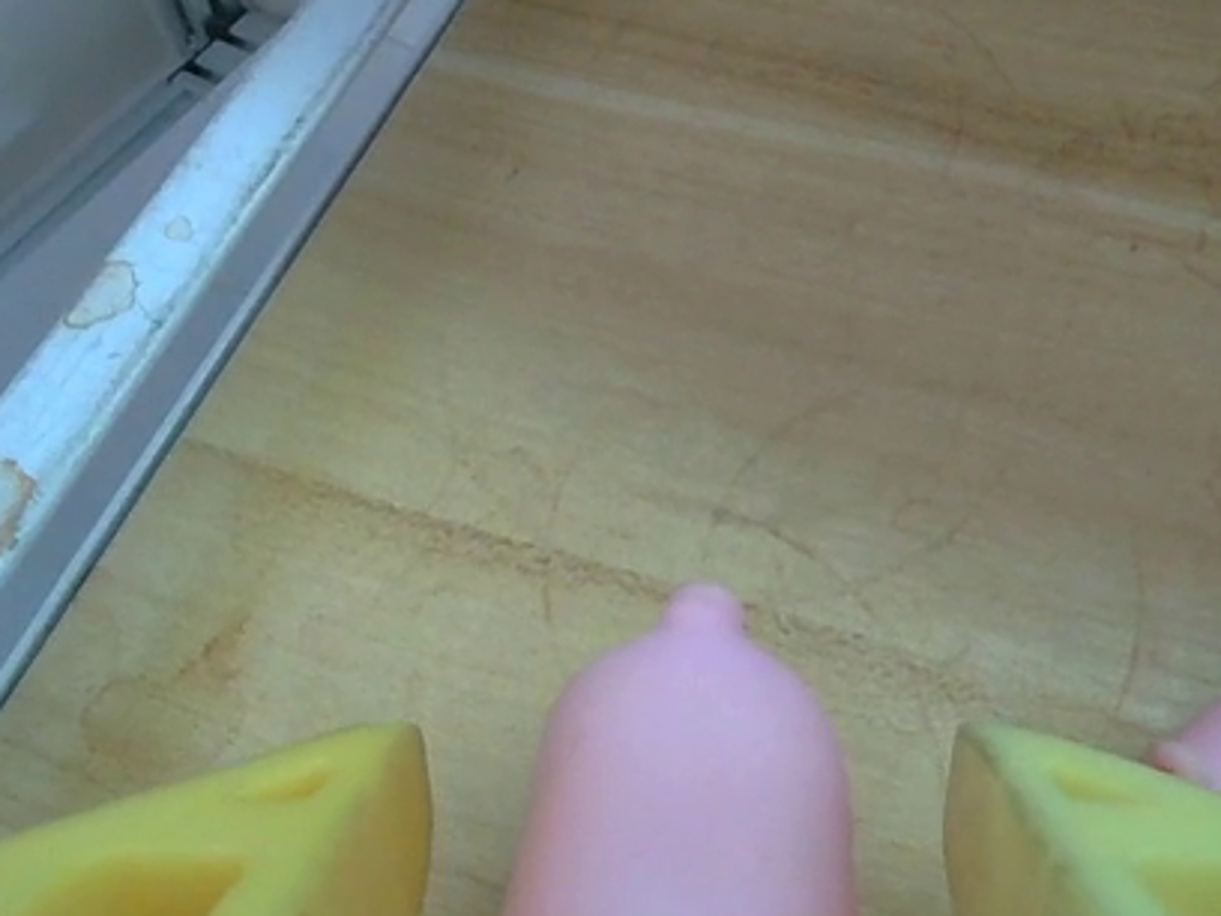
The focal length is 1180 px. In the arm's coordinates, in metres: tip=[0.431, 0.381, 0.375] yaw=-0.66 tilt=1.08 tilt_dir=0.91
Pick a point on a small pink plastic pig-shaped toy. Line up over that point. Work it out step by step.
Small pink plastic pig-shaped toy: pixel (683, 911)
Going straight down, the gripper lands at: (690, 779)
Offset right in the image ≈ -0.001 m
Offset up in the image ≈ -0.011 m
Image right, in the arm's axes = (cos(yaw), sin(yaw)) = (cos(-0.66), sin(-0.66)) = (0.790, -0.613)
Image up, in the arm's axes = (-sin(yaw), cos(yaw)) = (0.613, 0.790)
Move = offset right × image right + offset up × image up = -0.001 × (0.790, -0.613) + (-0.011) × (0.613, 0.790) = (-0.008, -0.008) m
Goal = tip + move = (0.431, 0.381) + (-0.008, -0.008) = (0.423, 0.373) m
Length of the move = √((-0.008)² + (-0.008)²) = 0.011 m
Lined up to begin with (within 0.02 m)? 0.011 < 0.02, so yes
